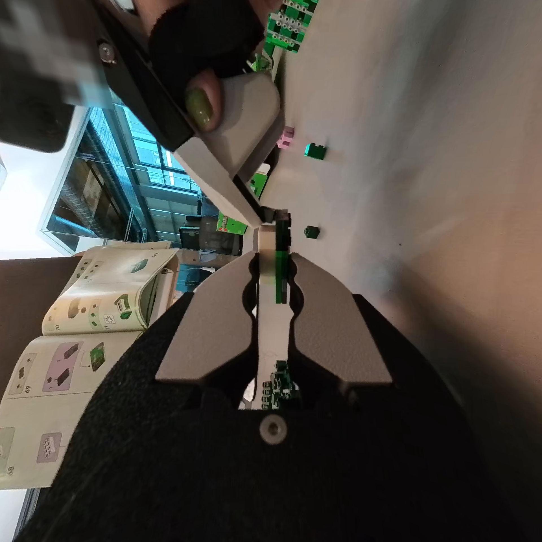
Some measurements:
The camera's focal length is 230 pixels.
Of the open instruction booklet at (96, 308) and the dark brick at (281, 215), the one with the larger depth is the open instruction booklet.
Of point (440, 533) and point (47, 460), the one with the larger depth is point (47, 460).
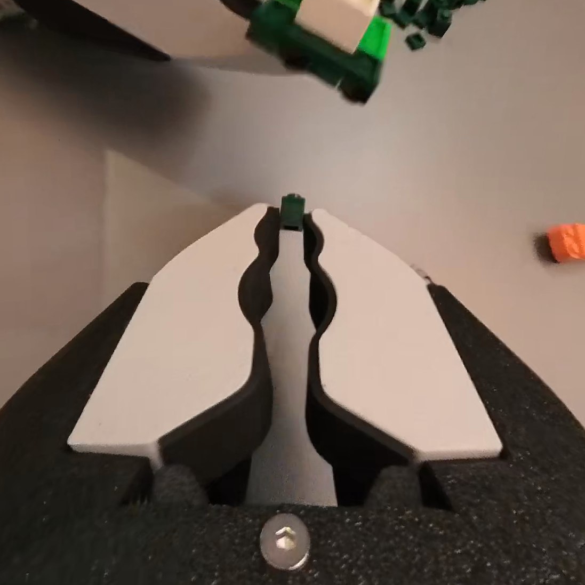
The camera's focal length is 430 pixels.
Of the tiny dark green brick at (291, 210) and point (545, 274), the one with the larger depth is point (545, 274).
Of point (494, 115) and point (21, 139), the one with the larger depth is point (494, 115).
